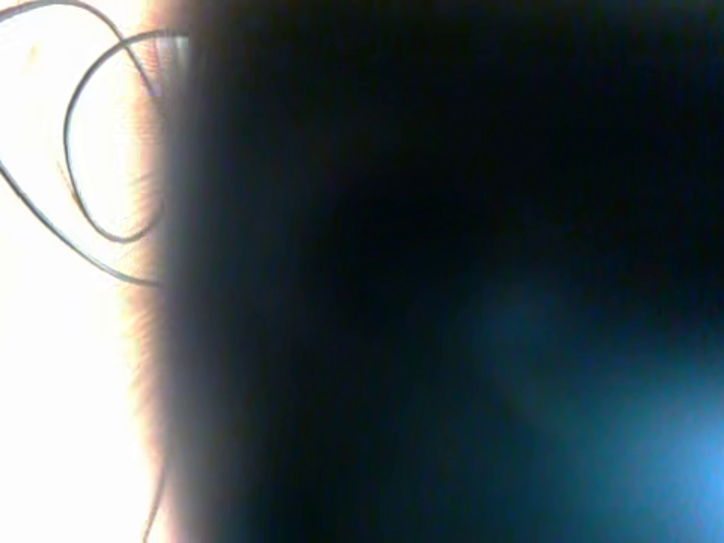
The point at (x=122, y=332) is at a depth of 42.2 cm.
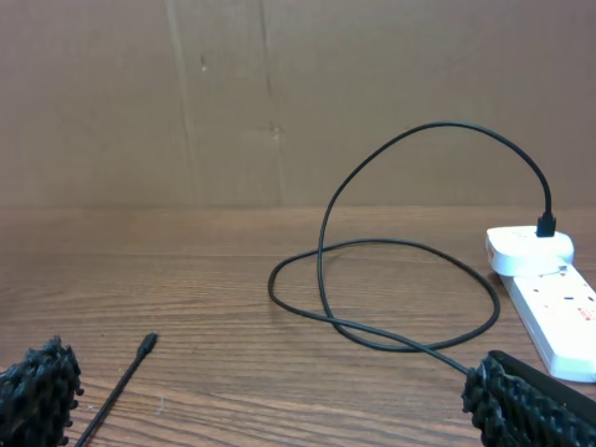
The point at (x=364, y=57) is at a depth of 54.9 cm.
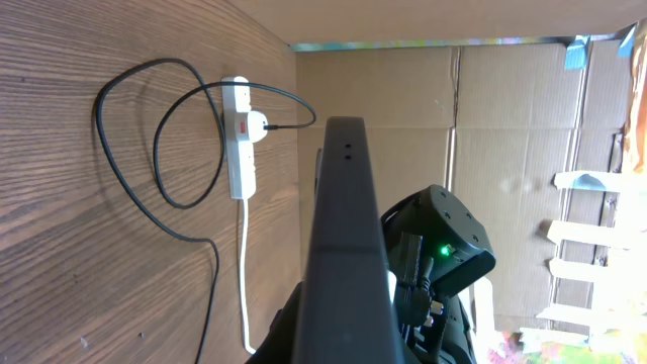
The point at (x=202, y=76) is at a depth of 47.5 cm.
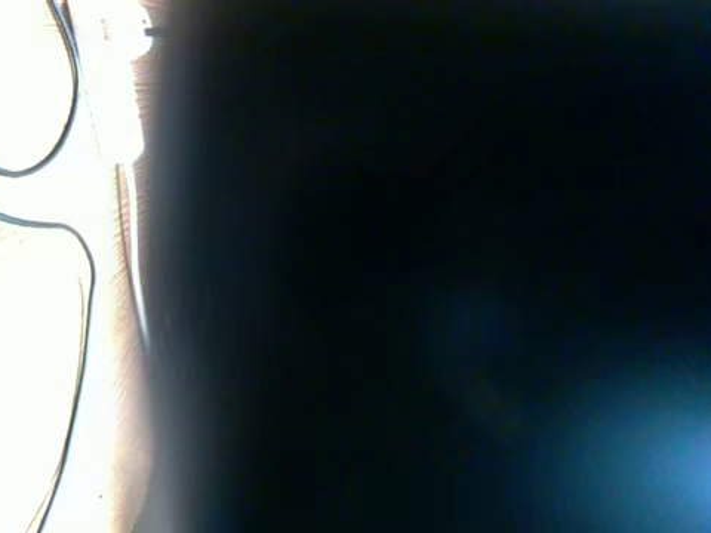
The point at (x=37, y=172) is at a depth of 37.4 cm.
